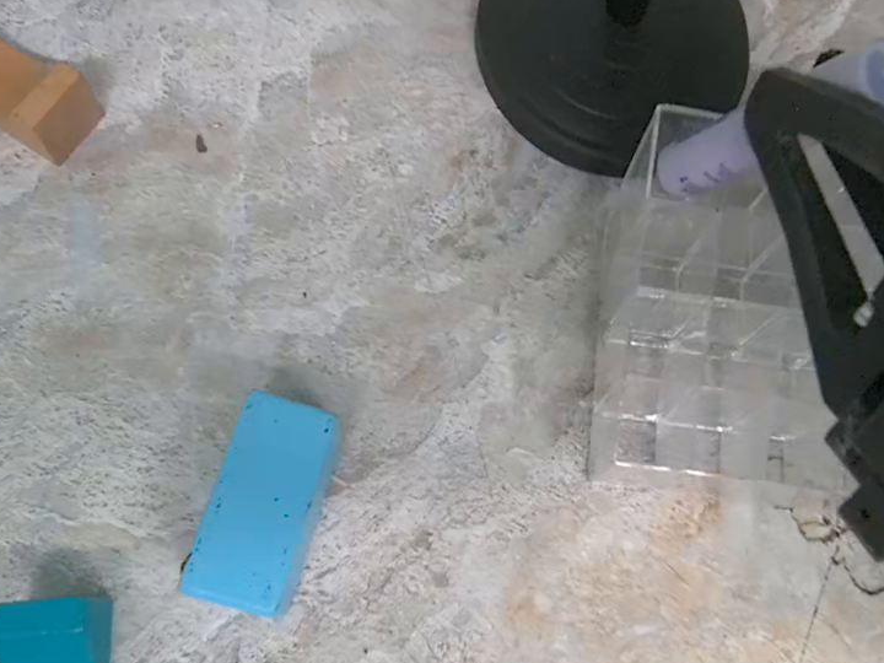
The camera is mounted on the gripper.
**Question:** Suppose the light blue block at [259, 505] is dragged straight away from the lavender lipstick at [707, 161]. Which way does it move in the camera's view, right or left? Answer in JSON.
**Answer:** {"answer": "left"}

**Question:** If you read the photo like a line of Hebrew text, does the lavender lipstick at [707, 161] come after or before the middle? Answer in JSON.
**Answer:** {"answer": "before"}

**Question:** In a 1x2 grid whose cells are indexed by increasing x, which cell contains the light blue block at [259, 505], column 0 or column 1? Answer in JSON.
**Answer:** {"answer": "column 0"}

